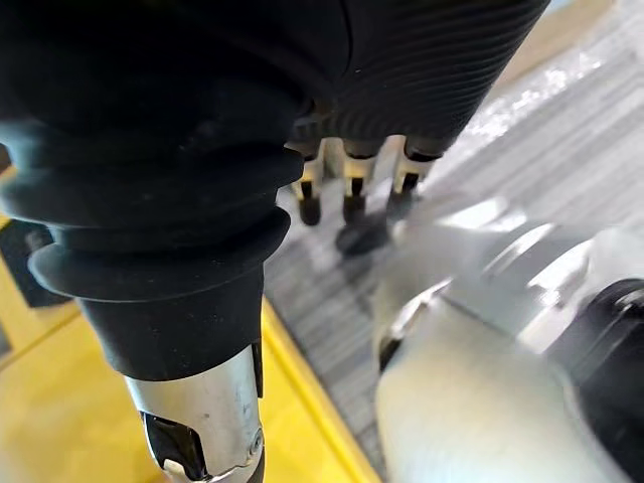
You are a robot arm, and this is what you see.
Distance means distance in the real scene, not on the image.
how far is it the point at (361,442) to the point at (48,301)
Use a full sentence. From the point at (361,442) to the point at (48,301) it is 55.5cm.
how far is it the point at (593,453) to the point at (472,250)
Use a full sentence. From the point at (593,453) to the point at (472,250) it is 9.5cm.
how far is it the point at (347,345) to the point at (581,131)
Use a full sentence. From the point at (347,345) to the point at (581,131) it is 57.6cm.
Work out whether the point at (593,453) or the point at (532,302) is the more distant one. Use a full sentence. Between the point at (593,453) and the point at (532,302), the greater distance from the camera belongs to the point at (532,302).
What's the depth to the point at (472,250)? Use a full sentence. From the lens, the point at (472,250) is about 15.7cm away.
